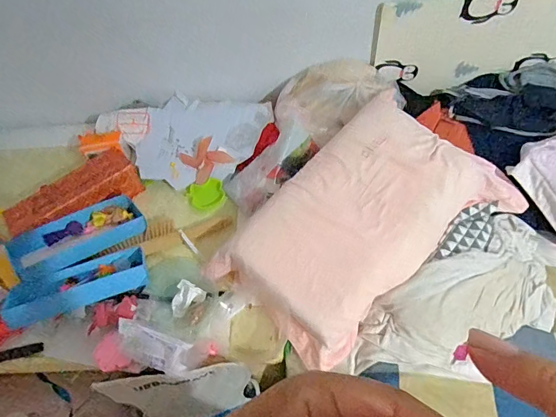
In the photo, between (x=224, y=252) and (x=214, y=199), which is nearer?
(x=224, y=252)

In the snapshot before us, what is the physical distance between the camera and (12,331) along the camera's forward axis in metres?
0.954

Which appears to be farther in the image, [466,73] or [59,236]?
[466,73]

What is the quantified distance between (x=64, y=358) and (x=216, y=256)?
0.432 m

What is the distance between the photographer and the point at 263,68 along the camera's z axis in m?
1.394

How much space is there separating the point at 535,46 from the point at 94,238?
131.8cm

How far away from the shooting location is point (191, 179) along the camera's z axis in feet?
3.790

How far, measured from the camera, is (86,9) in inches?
44.40

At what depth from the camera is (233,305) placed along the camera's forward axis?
0.934 metres

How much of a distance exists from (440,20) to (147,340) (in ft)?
3.532

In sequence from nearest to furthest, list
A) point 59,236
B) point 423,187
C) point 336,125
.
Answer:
point 423,187 → point 59,236 → point 336,125

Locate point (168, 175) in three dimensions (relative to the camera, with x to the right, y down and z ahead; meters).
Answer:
(-0.315, -0.096, 1.159)

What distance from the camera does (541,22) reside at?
107.6cm

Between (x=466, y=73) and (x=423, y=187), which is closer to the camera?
(x=423, y=187)

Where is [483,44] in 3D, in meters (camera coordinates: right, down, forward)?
(0.570, -0.454, 1.115)

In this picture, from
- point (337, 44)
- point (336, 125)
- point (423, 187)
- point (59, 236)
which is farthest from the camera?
point (337, 44)

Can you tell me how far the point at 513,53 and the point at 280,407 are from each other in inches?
50.86

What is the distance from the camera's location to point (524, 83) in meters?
1.136

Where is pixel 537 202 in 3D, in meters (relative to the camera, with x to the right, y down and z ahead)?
(0.641, -0.016, 0.991)

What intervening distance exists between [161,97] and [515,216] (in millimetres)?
1069

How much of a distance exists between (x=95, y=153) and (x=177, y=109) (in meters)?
0.281

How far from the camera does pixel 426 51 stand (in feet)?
3.732

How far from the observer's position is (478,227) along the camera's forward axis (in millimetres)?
982
